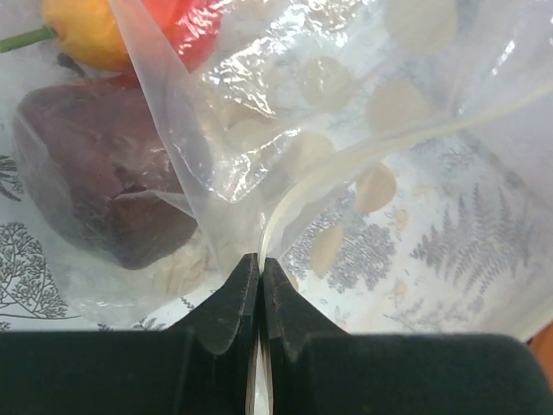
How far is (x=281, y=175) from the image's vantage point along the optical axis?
0.262 meters

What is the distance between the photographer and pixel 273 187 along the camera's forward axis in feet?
0.861

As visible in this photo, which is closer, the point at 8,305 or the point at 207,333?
the point at 207,333

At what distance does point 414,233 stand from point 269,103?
0.512ft

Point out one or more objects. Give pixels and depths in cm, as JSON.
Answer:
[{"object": "green stem", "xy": [26, 39], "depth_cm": 18.2}]

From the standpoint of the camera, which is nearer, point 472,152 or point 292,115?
point 292,115

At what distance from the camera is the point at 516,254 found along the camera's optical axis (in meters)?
0.373

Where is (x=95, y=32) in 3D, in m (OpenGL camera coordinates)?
(-0.081, 0.079, -0.173)

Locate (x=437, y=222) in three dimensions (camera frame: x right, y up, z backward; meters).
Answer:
(0.131, -0.013, -0.320)

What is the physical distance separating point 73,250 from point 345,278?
18.3 cm

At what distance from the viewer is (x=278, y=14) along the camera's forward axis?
0.242 meters

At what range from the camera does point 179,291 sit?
0.233 m

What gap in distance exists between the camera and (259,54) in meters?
0.243

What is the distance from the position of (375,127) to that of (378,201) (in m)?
0.053

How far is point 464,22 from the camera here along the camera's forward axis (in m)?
0.299

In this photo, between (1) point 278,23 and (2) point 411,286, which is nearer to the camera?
(1) point 278,23

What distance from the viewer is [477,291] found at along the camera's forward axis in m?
0.356

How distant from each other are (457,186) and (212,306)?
28.7cm
